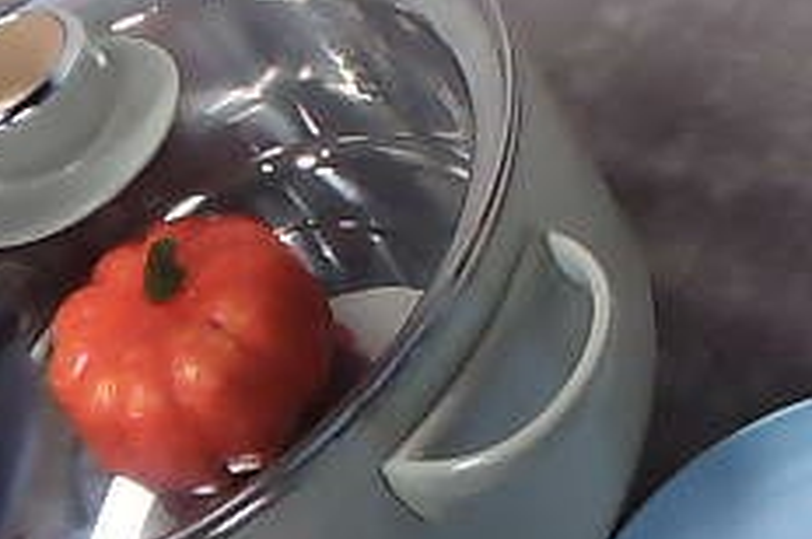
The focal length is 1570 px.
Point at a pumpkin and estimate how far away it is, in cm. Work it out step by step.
Pixel: (190, 344)
Endpoints: (78, 431), (308, 277)
Size in the image = √((308 - 78)² + (431 - 277)²) = 277 px
Real size ≈ 7.4 cm
Distance from the camera = focal length × real size / size in the image = 1570 × 7.4 / 277 = 41.9 cm
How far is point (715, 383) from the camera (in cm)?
48.3
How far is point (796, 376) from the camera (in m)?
0.476
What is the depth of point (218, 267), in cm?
44.6
